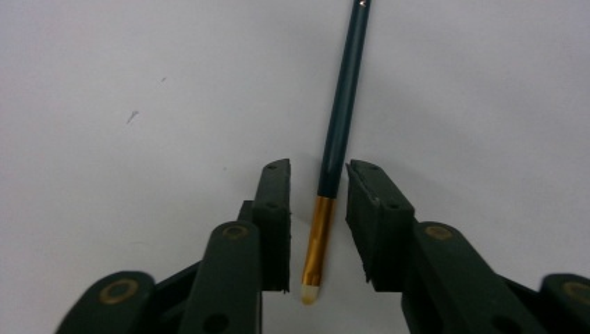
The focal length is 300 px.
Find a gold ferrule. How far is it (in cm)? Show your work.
Pixel: (324, 210)
Opposite edges: (310, 284), (326, 198)
Size in the image = √((326 − 310)² + (284 − 198)²) = 87 px
Physical size ≈ 3.6 cm
Depth = focal length × physical size ÷ size in the image = 300 × 3.6 ÷ 87 = 12.4 cm
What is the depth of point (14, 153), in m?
0.122
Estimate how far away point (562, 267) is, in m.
0.123
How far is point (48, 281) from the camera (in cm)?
12.6
